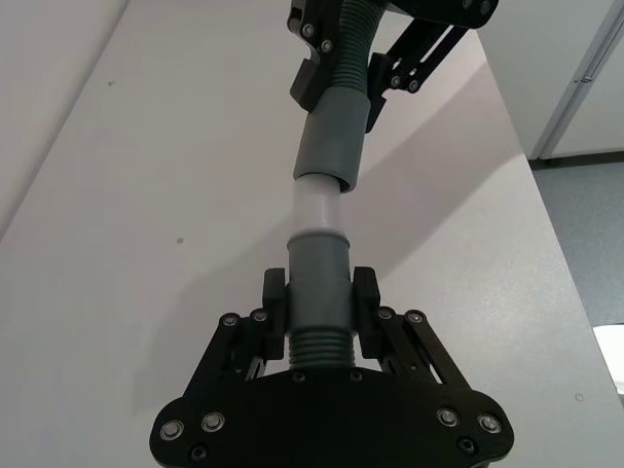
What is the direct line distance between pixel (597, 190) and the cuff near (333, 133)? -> Roughly 1414 mm
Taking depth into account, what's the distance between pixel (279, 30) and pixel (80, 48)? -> Roughly 247 mm
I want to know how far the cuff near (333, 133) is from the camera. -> Roughly 178 mm
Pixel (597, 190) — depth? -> Roughly 1275 mm
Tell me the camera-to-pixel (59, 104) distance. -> Roughly 449 mm
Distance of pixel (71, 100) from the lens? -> Roughly 470 mm
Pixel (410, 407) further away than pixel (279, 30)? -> No
